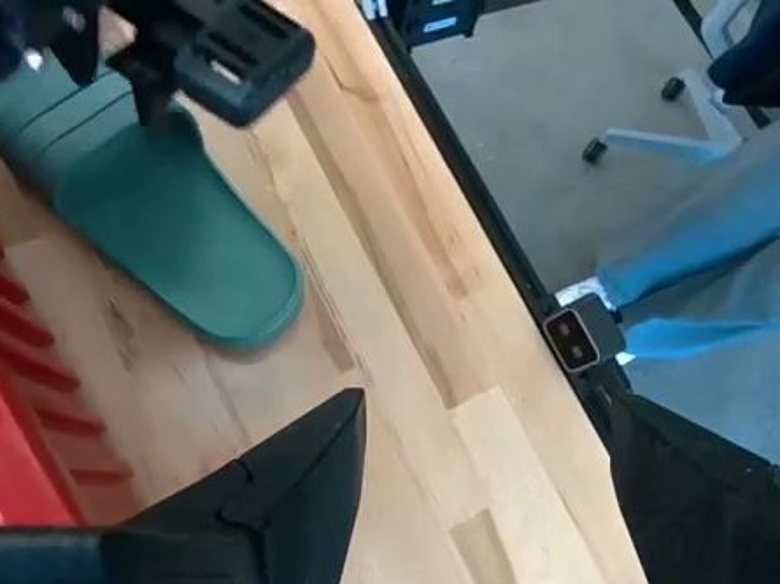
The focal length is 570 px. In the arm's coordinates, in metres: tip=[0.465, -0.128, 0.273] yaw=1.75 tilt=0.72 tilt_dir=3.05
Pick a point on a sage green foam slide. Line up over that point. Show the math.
Sage green foam slide: pixel (128, 181)
Where the gripper would land: (363, 490)
Offset right in the image ≈ -0.161 m
Offset up in the image ≈ 0.184 m
Image right, in the arm's axes = (cos(yaw), sin(yaw)) = (cos(1.75), sin(1.75)) = (-0.178, 0.984)
Image up, in the arm's axes = (-sin(yaw), cos(yaw)) = (-0.984, -0.178)
Move = offset right × image right + offset up × image up = -0.161 × (-0.178, 0.984) + 0.184 × (-0.984, -0.178) = (-0.152, -0.191) m
Goal = tip + move = (0.465, -0.128) + (-0.152, -0.191) = (0.313, -0.319) m
Distance to move = √((-0.152)² + (-0.191)²) = 0.244 m
Lined up to begin with (within 0.02 m)? 0.244 ≥ 0.02, so no
